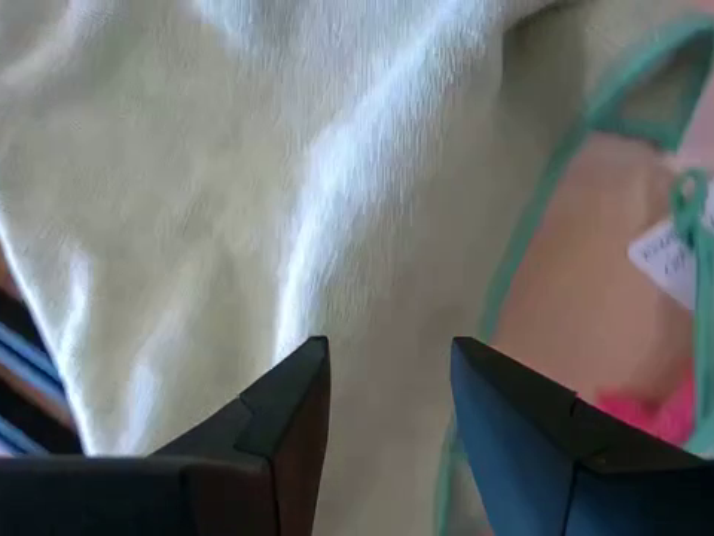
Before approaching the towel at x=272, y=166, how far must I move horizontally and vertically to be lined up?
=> left by 4.2 centimetres, up by 2.8 centimetres
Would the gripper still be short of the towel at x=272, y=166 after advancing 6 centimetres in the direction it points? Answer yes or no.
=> yes
